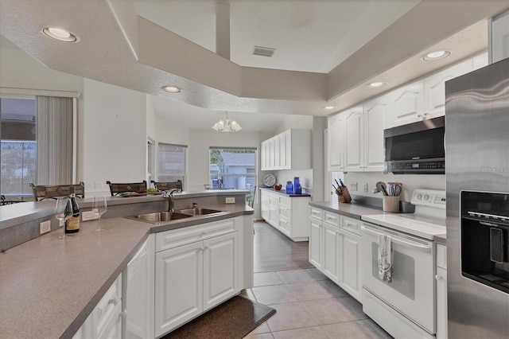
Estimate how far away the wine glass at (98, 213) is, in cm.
195.1
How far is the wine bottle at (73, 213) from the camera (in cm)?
176.4
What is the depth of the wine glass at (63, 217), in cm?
172.9
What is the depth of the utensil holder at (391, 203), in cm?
270.7
